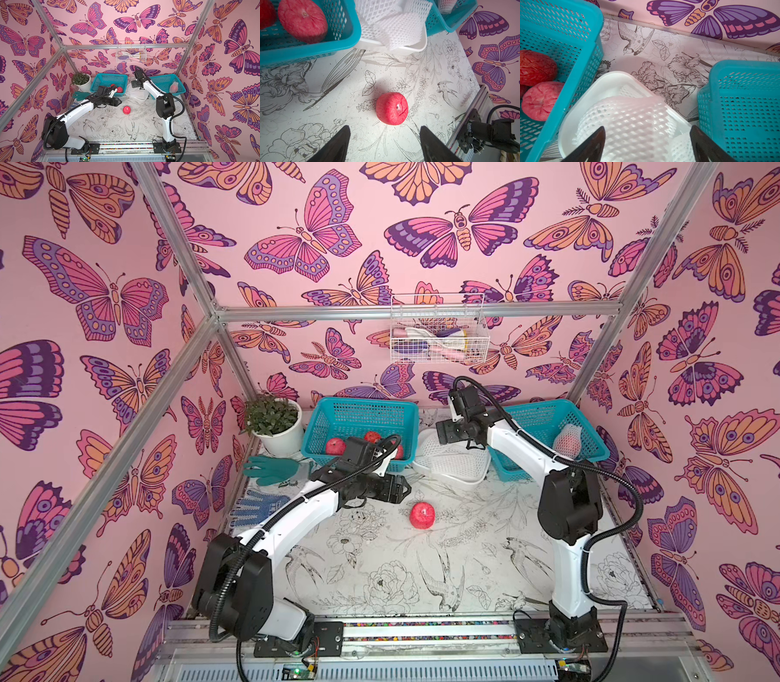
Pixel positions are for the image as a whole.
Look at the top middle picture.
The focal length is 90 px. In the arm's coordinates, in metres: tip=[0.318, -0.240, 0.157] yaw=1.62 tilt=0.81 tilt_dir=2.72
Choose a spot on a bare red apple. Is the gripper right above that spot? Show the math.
Bare red apple: at (391, 108)
Going straight down, the gripper lands at: (360, 114)
Offset right in the image ≈ 0.049 m
Offset up in the image ≈ 0.017 m
Image right, in the arm's axes = (cos(yaw), sin(yaw)) = (cos(1.62), sin(1.62)) = (-0.049, 0.999)
Image up, in the arm's axes = (-sin(yaw), cos(yaw)) = (-0.999, -0.049)
Move = offset right * image right + offset up * image up = 0.049 * (-0.049, 0.999) + 0.017 * (-0.999, -0.049) = (-0.019, 0.048) m
Goal = tip + move = (0.318, -0.240) + (-0.019, 0.048) = (0.299, -0.192) m
Distance to move = sqrt((-0.019)^2 + 0.048^2) = 0.052 m
Lined up (within 0.02 m)? 0.052 >= 0.02, so no
